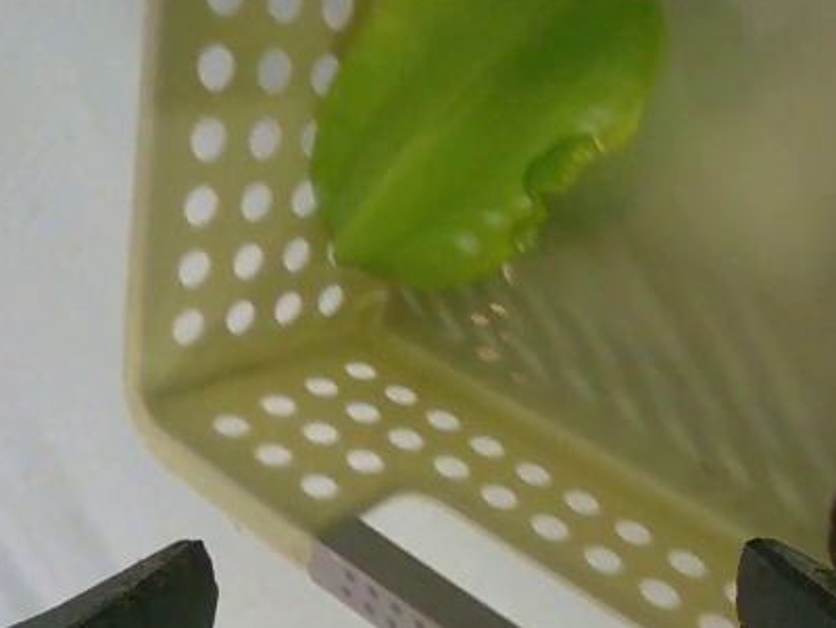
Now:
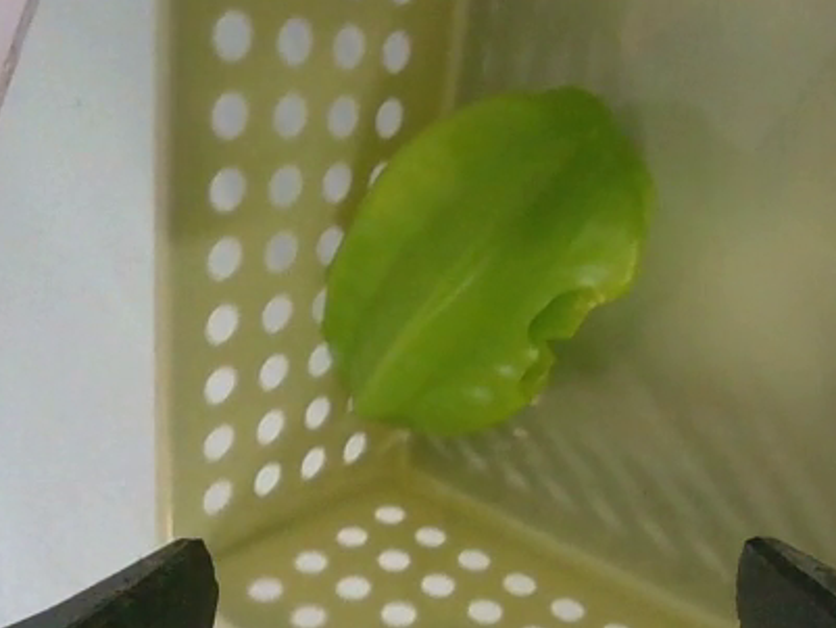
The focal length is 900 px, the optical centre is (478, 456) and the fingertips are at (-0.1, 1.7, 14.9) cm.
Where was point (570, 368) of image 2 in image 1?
[558, 229]
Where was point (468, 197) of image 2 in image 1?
[474, 23]
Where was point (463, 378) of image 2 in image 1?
[451, 224]
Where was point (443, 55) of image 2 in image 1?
out of view
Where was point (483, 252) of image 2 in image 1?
[484, 83]
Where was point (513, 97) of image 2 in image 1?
out of view
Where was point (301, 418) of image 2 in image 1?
[279, 260]
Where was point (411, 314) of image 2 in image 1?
[405, 147]
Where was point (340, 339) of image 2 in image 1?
[327, 176]
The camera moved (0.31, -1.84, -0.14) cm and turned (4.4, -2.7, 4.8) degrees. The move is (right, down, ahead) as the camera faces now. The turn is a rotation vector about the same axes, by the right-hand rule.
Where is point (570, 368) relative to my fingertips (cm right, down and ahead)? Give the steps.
Same point in image 1: (558, 229)
Lens distortion: small
Corrected for the turn = (558, 229) rotated by (-4.4, 2.7, -4.8) degrees = (583, 293)
Parallax in y = 293 - 368 = -75 px
Pixels from centre = 293 - 456 = -163 px
Depth = (focal length × move down - pixels from centre × move ahead) / parallax = (900 × (-1.84) - (-163) × (-0.14)) / (-75) = (-1656 - 22.82) / (-75) = -1678.82 / (-75) = 22.4 cm
Right of the camera = (x - centre x) × depth / focal length = (570 - 478) × 22.4 / 900 = 2.3 cm
Down from the camera = (y - centre y) × depth / focal length = (368 - 456) × 22.4 / 900 = -2.2 cm
From the fingertips = (right, down, depth) - fingertips = (2.3, -2.2, 22.4) - (-0.1, 1.7, 14.9) = (2.4, -3.9, 7.5) cm
If I closed now, would that point be between the fingertips? no
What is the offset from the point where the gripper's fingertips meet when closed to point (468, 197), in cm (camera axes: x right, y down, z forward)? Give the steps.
Same point in image 1: (474, 23)
Lens distortion: small
Corrected for the turn = (474, 23) rotated by (-4.4, 2.7, -4.8) degrees = (484, 105)
Parallax in y = 105 - 197 = -92 px
Pixels from centre = 105 - 456 = -351 px
Depth = (focal length × move down - pixels from centre × move ahead) / parallax = (900 × (-1.84) - (-351) × (-0.14)) / (-92) = (-1656 - 49.14) / (-92) = -1705.14 / (-92) = 18.5 cm
Right of the camera = (x - centre x) × depth / focal length = (468 - 478) × 18.5 / 900 = -0.2 cm
Down from the camera = (y - centre y) × depth / focal length = (197 - 456) × 18.5 / 900 = -5.3 cm
From the fingertips = (right, down, depth) - fingertips = (-0.2, -5.3, 18.5) - (-0.1, 1.7, 14.9) = (-0.1, -7.0, 3.6) cm
If I closed now, would that point be between the fingertips? no
